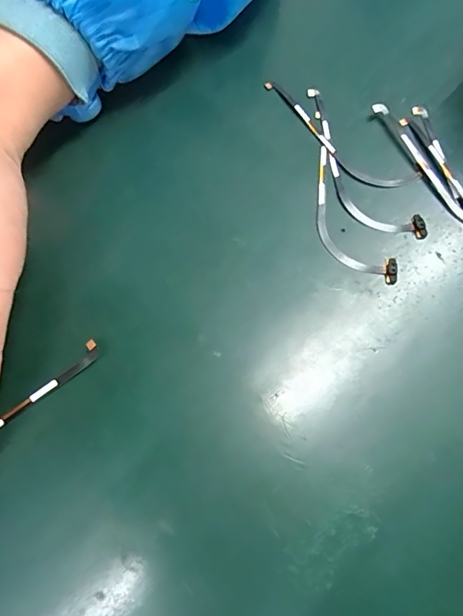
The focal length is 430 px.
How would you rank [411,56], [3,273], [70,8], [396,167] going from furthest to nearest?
[411,56], [396,167], [70,8], [3,273]

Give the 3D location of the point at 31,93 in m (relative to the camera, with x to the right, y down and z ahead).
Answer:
(-0.074, -0.080, 0.160)

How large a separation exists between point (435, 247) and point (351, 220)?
0.115ft

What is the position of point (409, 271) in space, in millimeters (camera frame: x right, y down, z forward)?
(70, -14, 169)

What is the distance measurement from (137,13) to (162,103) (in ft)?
0.124

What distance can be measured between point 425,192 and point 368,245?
0.127ft

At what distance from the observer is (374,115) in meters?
0.200

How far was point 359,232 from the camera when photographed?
0.177m

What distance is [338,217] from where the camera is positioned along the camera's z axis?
0.591 feet

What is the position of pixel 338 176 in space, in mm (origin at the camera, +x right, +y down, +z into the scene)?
(46, -57, 187)

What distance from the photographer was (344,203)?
18.2 centimetres

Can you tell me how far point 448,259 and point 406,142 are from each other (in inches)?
2.32

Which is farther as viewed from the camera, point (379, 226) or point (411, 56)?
point (411, 56)

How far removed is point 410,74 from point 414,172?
1.035 ft

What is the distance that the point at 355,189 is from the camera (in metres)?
0.184

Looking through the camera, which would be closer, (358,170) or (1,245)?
(1,245)

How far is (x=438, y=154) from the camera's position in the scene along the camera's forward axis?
19.0cm

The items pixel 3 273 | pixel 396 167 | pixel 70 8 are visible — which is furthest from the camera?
pixel 396 167

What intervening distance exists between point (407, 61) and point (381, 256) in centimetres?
36.4

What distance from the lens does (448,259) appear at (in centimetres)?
17.2

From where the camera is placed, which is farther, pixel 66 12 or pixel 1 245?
pixel 66 12

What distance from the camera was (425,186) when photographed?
7.32 inches

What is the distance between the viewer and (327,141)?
7.57 inches
